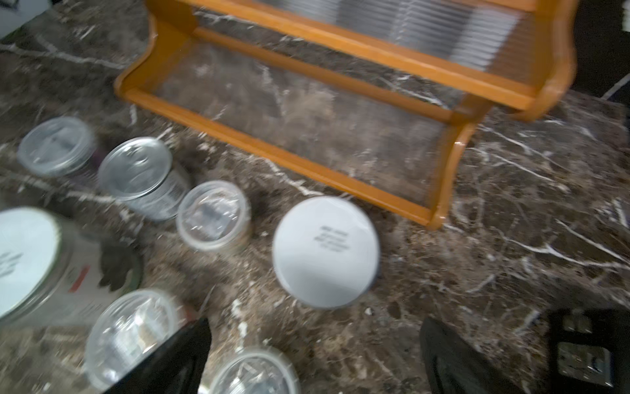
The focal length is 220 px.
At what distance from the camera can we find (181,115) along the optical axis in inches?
12.65

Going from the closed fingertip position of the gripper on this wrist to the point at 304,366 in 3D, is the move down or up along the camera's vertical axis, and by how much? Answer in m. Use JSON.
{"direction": "down", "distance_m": 0.106}

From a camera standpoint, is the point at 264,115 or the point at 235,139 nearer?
the point at 235,139

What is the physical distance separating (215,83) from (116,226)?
256 millimetres

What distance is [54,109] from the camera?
35.2 centimetres

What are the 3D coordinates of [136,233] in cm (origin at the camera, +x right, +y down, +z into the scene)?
(-21.9, 3.6, 27.5)

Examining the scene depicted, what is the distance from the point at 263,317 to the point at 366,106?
0.330 meters

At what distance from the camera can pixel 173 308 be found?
186 mm

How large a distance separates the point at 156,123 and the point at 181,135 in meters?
0.049

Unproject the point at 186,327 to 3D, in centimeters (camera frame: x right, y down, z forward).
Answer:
(-4.7, 4.4, 8.3)

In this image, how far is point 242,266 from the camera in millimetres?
263

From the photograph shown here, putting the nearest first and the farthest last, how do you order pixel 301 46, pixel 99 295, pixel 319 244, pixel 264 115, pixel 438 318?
pixel 319 244 < pixel 99 295 < pixel 438 318 < pixel 264 115 < pixel 301 46

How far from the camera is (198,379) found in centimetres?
8.6

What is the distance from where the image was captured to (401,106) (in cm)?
35.3

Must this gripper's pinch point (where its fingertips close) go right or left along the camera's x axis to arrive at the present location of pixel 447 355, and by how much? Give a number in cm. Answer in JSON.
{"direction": "right", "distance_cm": 4.6}

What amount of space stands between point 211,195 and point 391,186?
0.231 m

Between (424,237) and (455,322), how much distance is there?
9.1cm

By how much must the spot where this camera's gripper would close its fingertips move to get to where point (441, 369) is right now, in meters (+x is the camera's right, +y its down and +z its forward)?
(0.047, 0.006, -0.015)

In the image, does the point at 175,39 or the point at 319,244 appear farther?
the point at 175,39

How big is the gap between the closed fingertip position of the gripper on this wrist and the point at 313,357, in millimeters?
166

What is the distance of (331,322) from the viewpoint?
0.241 metres

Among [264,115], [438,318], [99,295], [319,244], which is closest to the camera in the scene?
[319,244]

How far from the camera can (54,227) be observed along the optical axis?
0.574 feet

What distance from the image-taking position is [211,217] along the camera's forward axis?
223 millimetres

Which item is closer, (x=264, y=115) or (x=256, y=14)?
(x=256, y=14)

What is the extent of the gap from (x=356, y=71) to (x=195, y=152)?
0.307m

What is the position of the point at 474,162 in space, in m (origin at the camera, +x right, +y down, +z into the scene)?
(0.244, -0.056, 0.330)
